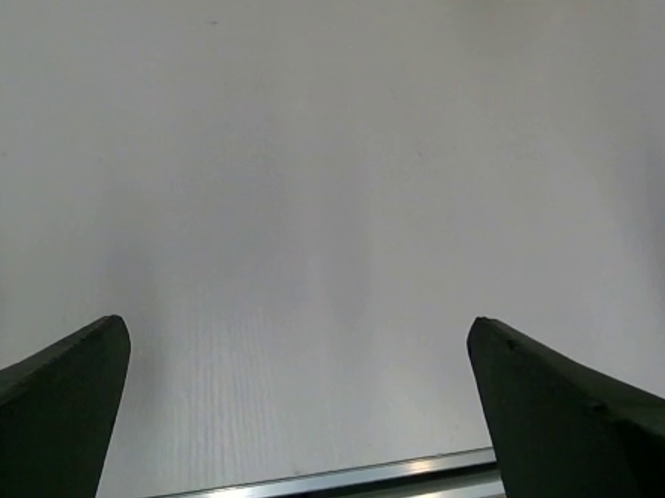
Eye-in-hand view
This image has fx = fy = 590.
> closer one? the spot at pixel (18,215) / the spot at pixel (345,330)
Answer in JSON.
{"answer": "spot at pixel (18,215)"}
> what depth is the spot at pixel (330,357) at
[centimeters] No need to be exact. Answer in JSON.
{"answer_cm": 38}
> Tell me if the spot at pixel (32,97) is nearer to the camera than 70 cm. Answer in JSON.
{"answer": true}
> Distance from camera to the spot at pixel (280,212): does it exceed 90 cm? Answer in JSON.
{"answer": false}
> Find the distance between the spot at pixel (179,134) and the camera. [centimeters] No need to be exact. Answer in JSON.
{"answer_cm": 37}
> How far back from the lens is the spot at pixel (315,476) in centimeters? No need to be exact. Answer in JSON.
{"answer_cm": 36}
